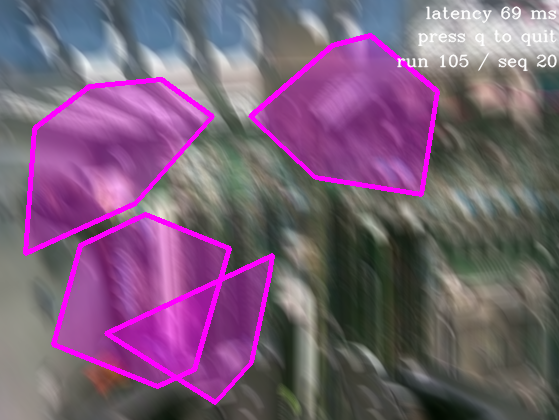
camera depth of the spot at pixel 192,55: 11 cm.
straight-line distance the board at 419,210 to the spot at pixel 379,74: 11 cm.
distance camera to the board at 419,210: 21 cm.
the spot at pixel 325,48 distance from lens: 11 cm.
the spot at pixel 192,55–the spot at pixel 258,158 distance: 11 cm.
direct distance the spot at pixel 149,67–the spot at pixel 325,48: 5 cm.
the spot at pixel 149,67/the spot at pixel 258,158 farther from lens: The spot at pixel 258,158.
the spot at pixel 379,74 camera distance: 12 cm.
